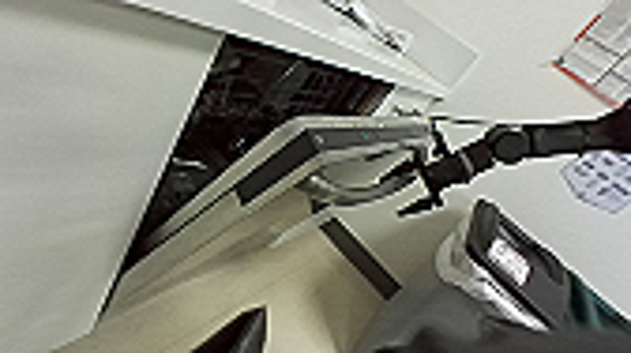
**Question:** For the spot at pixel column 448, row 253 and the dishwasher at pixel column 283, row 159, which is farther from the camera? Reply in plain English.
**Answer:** Of the spot at pixel column 448, row 253 and the dishwasher at pixel column 283, row 159, the one with the larger depth is the spot at pixel column 448, row 253.

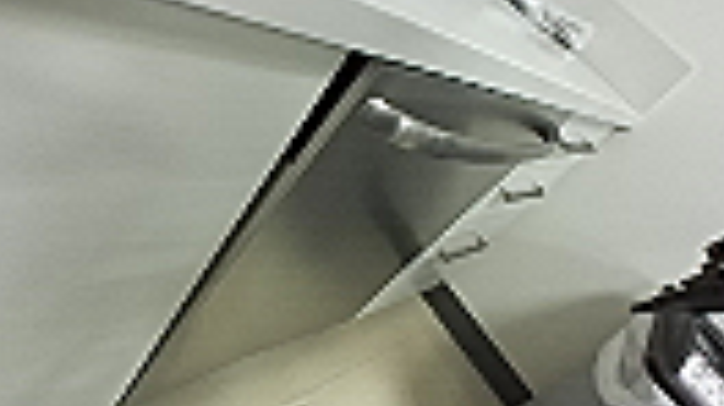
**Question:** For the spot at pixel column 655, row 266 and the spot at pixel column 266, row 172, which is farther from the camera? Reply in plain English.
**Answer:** Of the spot at pixel column 655, row 266 and the spot at pixel column 266, row 172, the one with the larger depth is the spot at pixel column 655, row 266.

